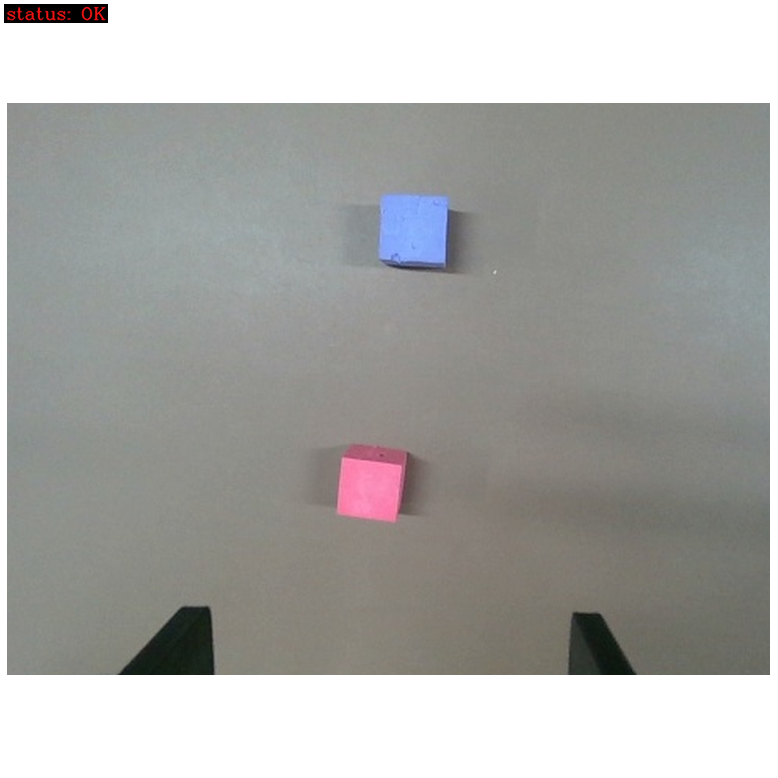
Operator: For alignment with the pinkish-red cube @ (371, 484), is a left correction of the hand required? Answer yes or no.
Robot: Yes.
